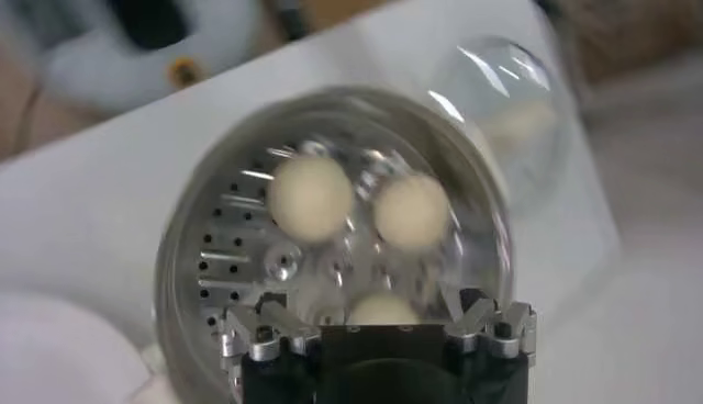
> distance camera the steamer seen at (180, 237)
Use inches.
11.0 inches.
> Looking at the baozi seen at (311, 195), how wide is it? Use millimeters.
72 millimeters.
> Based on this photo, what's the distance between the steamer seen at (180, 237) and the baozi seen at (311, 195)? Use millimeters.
106 millimeters.
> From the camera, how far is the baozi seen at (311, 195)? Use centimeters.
29.2 centimeters.
